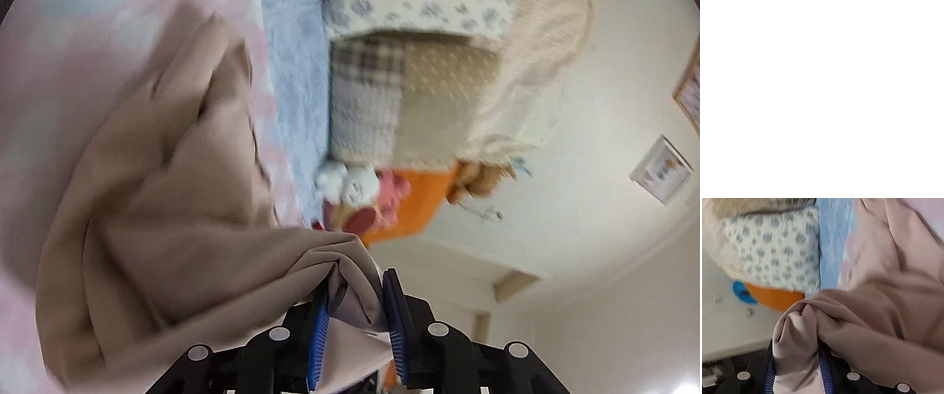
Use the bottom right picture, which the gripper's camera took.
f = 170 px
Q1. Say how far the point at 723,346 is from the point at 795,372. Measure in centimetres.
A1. 167.8 centimetres.

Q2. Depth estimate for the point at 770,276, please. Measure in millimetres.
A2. 689 millimetres.

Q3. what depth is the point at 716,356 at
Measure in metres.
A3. 1.464 metres.

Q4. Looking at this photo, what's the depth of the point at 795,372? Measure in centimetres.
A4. 10.9 centimetres.

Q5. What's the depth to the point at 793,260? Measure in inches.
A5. 23.8 inches.

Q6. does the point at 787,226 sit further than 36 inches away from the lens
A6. Nope.

